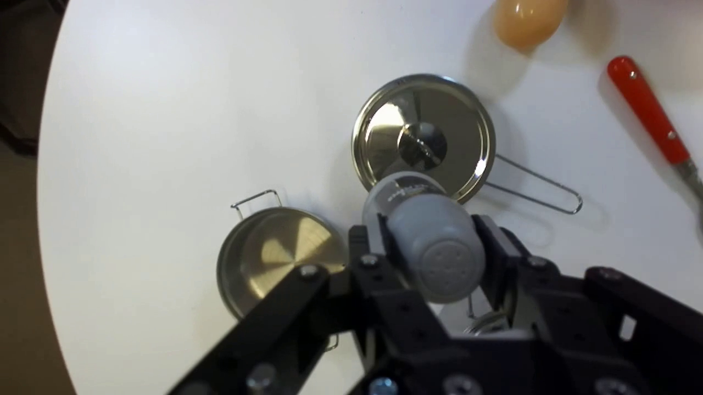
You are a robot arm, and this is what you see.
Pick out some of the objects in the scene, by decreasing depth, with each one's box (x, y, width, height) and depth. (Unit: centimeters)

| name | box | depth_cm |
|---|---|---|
| metal saucepan with lid | [216, 189, 131, 130] | 30.8 |
| metal saucepan with lid | [352, 74, 231, 141] | 28.7 |
| red handled knife | [607, 56, 96, 148] | 28.3 |

